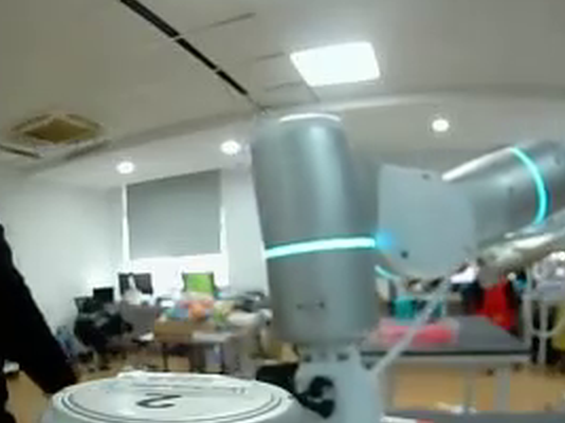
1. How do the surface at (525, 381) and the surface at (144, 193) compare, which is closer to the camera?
the surface at (525, 381)
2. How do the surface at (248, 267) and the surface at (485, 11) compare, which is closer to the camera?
the surface at (485, 11)
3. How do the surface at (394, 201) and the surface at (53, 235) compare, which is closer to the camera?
the surface at (394, 201)
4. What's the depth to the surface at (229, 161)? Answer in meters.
5.53 m
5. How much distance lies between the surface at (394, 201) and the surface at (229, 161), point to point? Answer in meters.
5.22 m
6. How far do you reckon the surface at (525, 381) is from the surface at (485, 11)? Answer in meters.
3.00 m
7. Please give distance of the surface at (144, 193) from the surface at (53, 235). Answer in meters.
1.30 m
